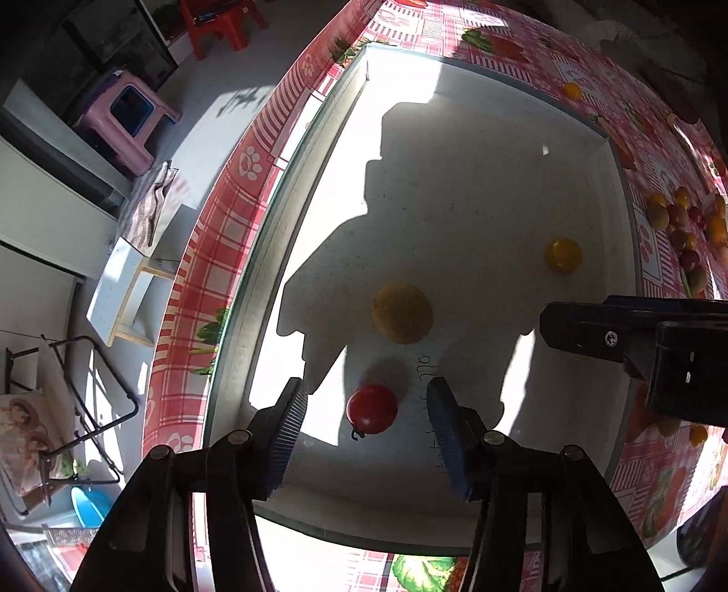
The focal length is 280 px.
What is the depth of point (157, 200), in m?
0.80
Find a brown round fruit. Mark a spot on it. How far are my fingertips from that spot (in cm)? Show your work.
Where the fingertips would meet: pixel (366, 383), depth: about 13.1 cm
Brown round fruit: pixel (403, 311), depth: about 11.6 cm
Ahead = object depth - fingertip depth = 11.6 - 13.1 = -1.5 cm
Right of the fingertips: about 1.5 cm
Down from the fingertips: about -3.5 cm
Straight-line distance = sqrt(ahead^2 + right^2 + down^2) = sqrt((-1.5)^2 + 1.5^2 + (-3.5)^2) = 4.1 cm
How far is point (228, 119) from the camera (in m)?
0.86
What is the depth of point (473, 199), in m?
0.15
